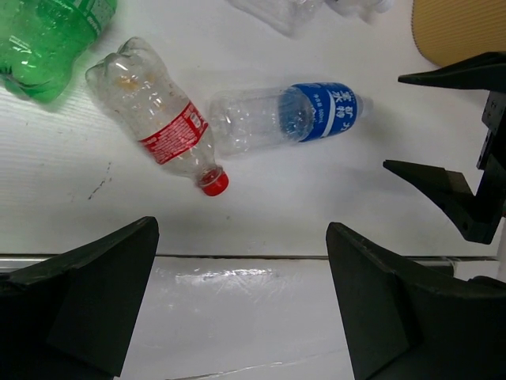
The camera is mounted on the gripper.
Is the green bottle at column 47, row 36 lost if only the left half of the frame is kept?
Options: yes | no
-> no
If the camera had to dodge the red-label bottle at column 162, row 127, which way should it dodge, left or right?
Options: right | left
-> right
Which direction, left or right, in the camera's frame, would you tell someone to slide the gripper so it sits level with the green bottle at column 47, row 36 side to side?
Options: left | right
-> left
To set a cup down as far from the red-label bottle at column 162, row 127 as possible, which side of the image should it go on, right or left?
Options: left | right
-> right
